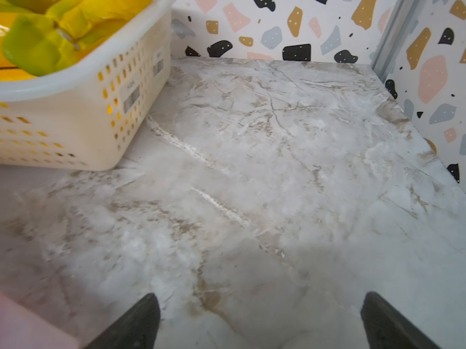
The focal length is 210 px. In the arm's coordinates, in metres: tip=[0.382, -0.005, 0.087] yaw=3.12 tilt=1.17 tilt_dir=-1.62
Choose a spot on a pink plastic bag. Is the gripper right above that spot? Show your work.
Pink plastic bag: at (14, 342)
Where the gripper would land: (255, 327)
Offset right in the picture ≈ -0.151 m
Offset up in the picture ≈ -0.010 m
Picture right, in the arm's axes = (cos(yaw), sin(yaw)) = (cos(3.12), sin(3.12)) = (-1.000, 0.022)
Picture up, in the arm's axes = (-sin(yaw), cos(yaw)) = (-0.022, -1.000)
Move = offset right × picture right + offset up × picture up = -0.151 × (-1.000, 0.022) + (-0.010) × (-0.022, -1.000) = (0.151, 0.007) m
Target = tip + move = (0.382, -0.005) + (0.151, 0.007) = (0.533, 0.002) m
Length of the move = √(0.151² + 0.007²) = 0.151 m
Lined up (within 0.02 m)? 0.151 ≥ 0.02, so no
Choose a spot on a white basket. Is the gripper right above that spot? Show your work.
White basket: at (64, 119)
Where the gripper would land: (255, 327)
Offset right in the picture ≈ -0.141 m
Offset up in the picture ≈ 0.102 m
Picture right, in the arm's axes = (cos(yaw), sin(yaw)) = (cos(3.12), sin(3.12)) = (-1.000, 0.022)
Picture up, in the arm's axes = (-sin(yaw), cos(yaw)) = (-0.022, -1.000)
Move = offset right × picture right + offset up × picture up = -0.141 × (-1.000, 0.022) + 0.102 × (-0.022, -1.000) = (0.139, -0.105) m
Target = tip + move = (0.382, -0.005) + (0.139, -0.105) = (0.521, -0.110) m
Length of the move = √(0.139² + (-0.105)²) = 0.174 m
Lined up (within 0.02 m)? 0.174 ≥ 0.02, so no
